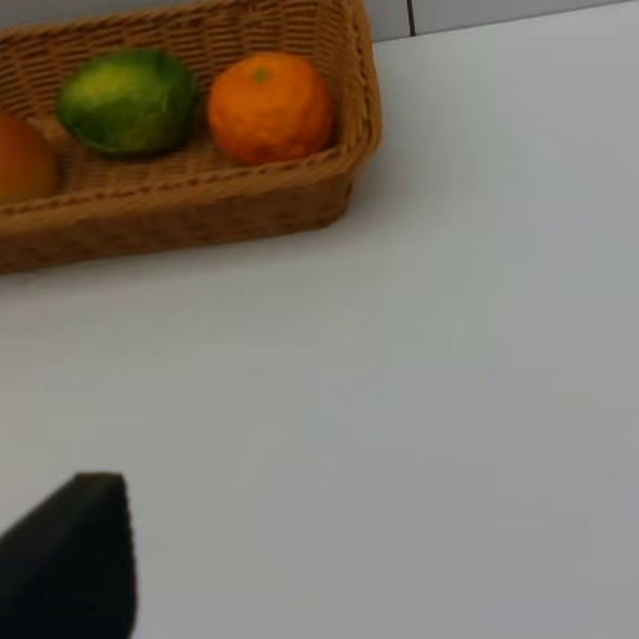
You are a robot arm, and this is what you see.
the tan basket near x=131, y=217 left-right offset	left 5.8 inches
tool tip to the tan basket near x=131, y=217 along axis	15.3 inches
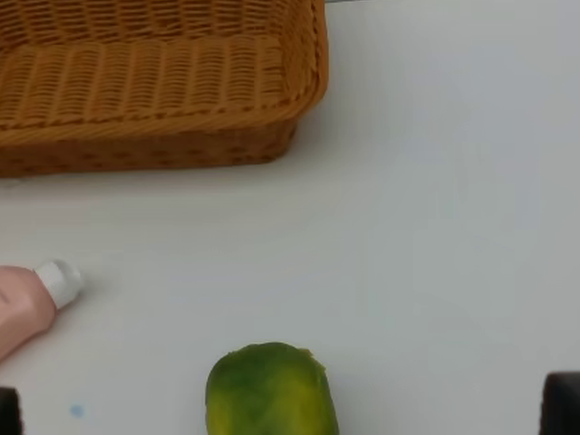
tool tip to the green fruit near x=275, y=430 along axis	7.6 inches
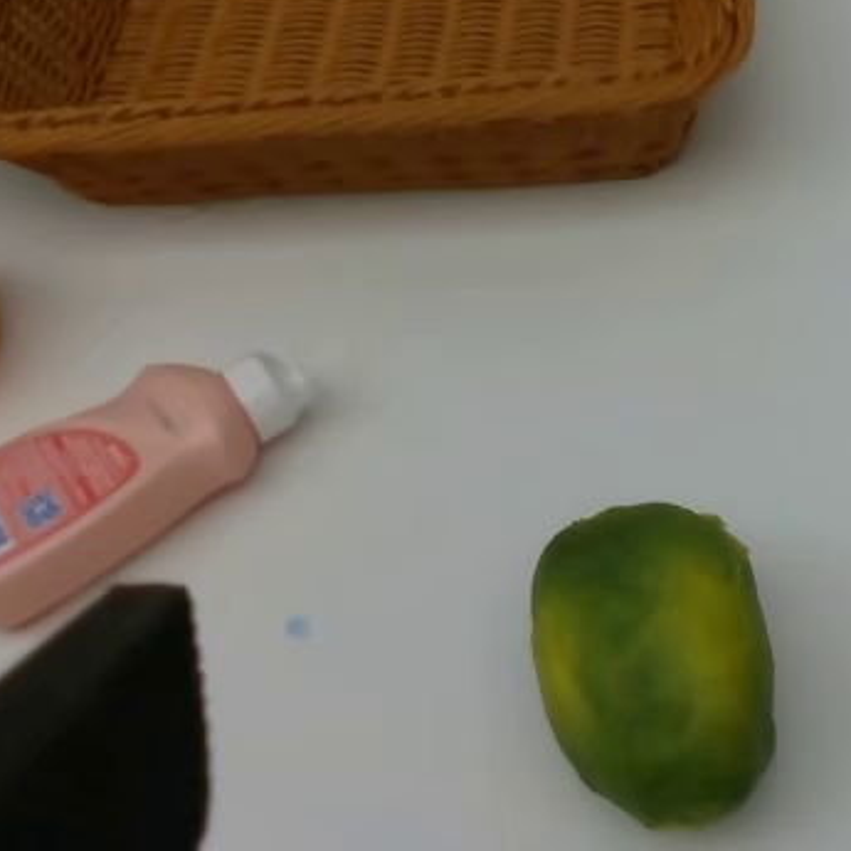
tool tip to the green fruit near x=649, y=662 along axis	7.7 inches
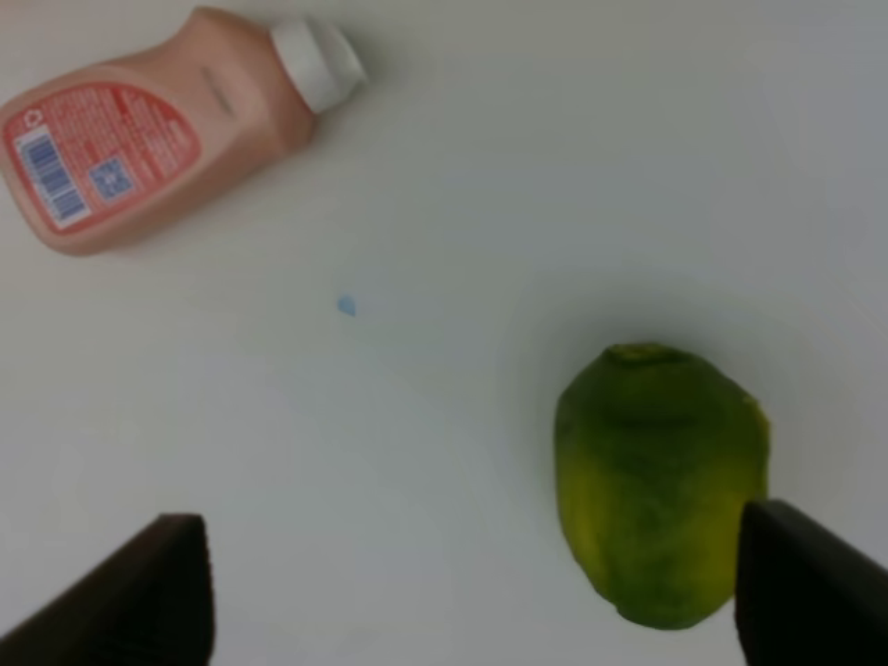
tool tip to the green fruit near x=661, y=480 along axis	3.8 inches
